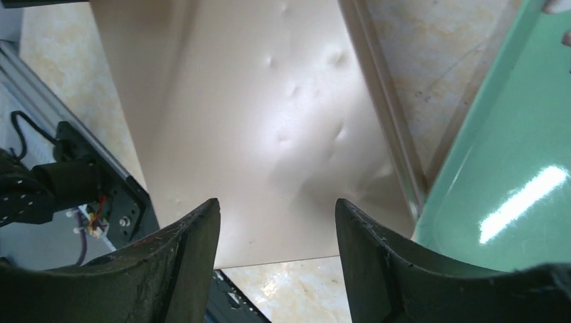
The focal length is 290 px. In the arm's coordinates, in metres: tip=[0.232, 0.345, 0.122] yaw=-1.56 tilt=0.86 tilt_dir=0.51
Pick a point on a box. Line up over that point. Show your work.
Box: at (269, 88)
Spot straight below the gripper: (307, 189)
Gap right in the picture ≈ -0.024 m
Gap up in the picture ≈ 0.061 m
Picture right, in the arm's axes = (cos(yaw), sin(yaw)) = (cos(-1.56), sin(-1.56)) = (0.011, -1.000)
Picture up, in the arm's axes = (-sin(yaw), cos(yaw)) = (1.000, 0.011)
Move = gap right × picture right + gap up × picture up = -0.024 × (0.011, -1.000) + 0.061 × (1.000, 0.011) = (0.061, 0.025) m
Target = tip + move = (0.232, 0.345) + (0.061, 0.025) = (0.293, 0.370) m
Length of the move = √(0.061² + 0.025²) = 0.066 m
Lined up before the move (within 0.02 m)? 0.066 ≥ 0.02, so no
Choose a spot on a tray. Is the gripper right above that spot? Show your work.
Tray: at (512, 155)
Spot straight below the gripper: (307, 189)
Gap right in the picture ≈ 0.112 m
Gap up in the picture ≈ 0.022 m
Picture right, in the arm's axes = (cos(yaw), sin(yaw)) = (cos(-1.56), sin(-1.56)) = (0.011, -1.000)
Picture up, in the arm's axes = (-sin(yaw), cos(yaw)) = (1.000, 0.011)
Move = gap right × picture right + gap up × picture up = 0.112 × (0.011, -1.000) + 0.022 × (1.000, 0.011) = (0.023, -0.112) m
Target = tip + move = (0.232, 0.345) + (0.023, -0.112) = (0.255, 0.233) m
Length of the move = √(0.023² + (-0.112)²) = 0.114 m
Lined up (within 0.02 m)? 0.114 ≥ 0.02, so no
